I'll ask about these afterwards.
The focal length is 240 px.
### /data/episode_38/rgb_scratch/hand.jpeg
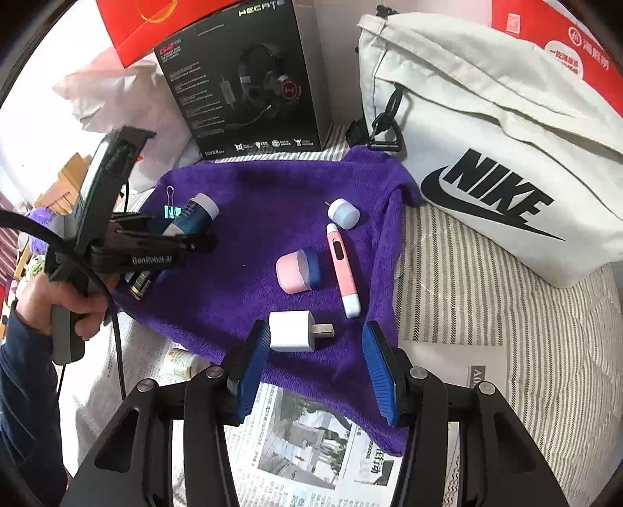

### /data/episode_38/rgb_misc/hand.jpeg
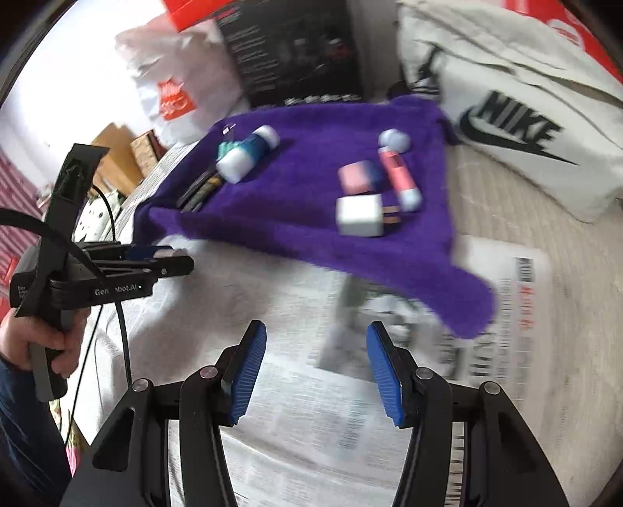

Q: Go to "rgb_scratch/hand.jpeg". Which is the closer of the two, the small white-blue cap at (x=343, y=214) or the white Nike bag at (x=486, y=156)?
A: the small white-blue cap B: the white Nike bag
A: B
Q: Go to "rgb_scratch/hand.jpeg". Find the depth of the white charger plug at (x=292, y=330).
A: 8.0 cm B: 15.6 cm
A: B
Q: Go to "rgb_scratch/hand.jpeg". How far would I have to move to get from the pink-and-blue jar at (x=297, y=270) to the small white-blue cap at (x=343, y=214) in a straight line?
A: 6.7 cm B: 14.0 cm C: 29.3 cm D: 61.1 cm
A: A
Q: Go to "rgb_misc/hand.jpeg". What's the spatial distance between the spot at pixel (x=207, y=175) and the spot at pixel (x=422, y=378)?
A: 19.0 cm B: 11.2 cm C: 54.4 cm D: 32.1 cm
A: D
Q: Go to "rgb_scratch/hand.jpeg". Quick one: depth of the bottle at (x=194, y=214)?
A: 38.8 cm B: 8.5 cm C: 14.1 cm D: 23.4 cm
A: D
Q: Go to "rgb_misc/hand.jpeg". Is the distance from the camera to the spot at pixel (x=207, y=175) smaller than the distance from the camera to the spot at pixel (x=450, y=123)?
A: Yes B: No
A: B
